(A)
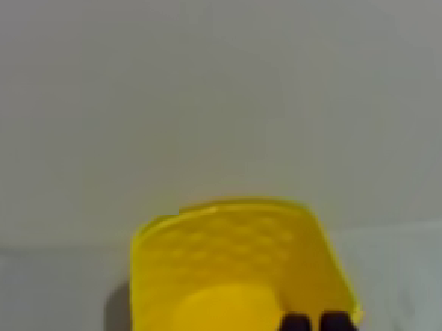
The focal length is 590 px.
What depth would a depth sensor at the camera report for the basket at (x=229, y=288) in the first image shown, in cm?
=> Roughly 66.0 cm.
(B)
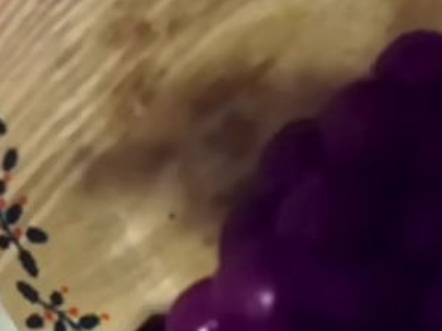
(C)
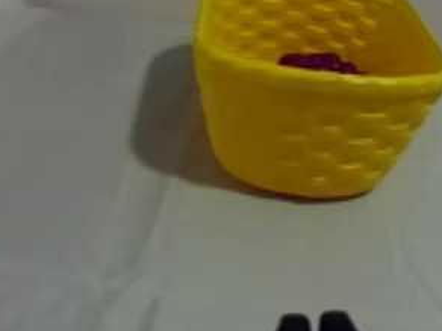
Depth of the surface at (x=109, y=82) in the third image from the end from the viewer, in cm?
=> Roughly 65.6 cm from the viewpoint.
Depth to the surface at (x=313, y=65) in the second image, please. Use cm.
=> That's 13.9 cm.
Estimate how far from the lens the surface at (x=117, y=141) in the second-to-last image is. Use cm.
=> Maybe 16.1 cm.
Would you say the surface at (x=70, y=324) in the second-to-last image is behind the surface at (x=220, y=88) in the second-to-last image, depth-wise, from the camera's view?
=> yes
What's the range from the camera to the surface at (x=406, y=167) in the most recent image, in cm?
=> 49.2 cm from the camera.
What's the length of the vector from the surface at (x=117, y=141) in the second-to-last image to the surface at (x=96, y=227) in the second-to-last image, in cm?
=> Looks like 2.6 cm.
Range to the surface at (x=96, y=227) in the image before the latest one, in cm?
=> The depth is 16.7 cm.
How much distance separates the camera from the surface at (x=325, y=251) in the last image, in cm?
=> Roughly 40.1 cm from the viewpoint.
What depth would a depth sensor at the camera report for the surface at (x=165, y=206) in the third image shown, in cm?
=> 42.6 cm.
